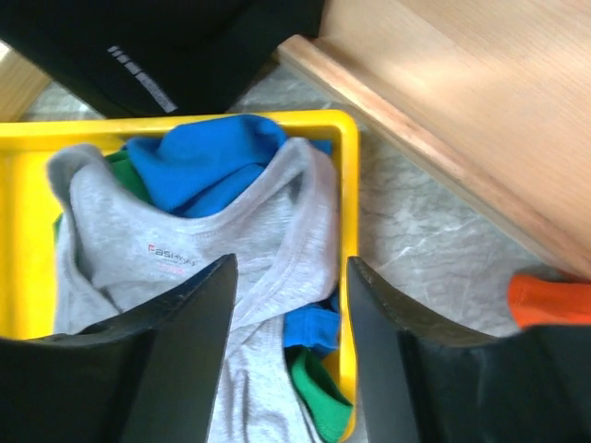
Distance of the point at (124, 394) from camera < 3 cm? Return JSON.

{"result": false}

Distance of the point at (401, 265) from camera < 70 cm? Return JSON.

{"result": true}

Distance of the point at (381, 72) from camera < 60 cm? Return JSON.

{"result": true}

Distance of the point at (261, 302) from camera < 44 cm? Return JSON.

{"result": true}

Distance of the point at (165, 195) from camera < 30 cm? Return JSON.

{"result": true}

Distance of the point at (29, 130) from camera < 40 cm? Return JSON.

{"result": true}

